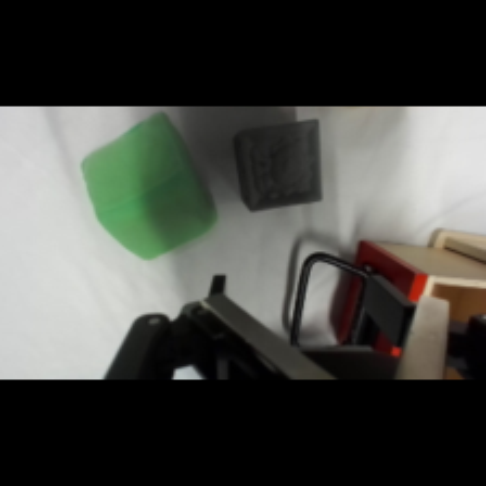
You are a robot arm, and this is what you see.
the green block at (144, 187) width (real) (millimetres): 75
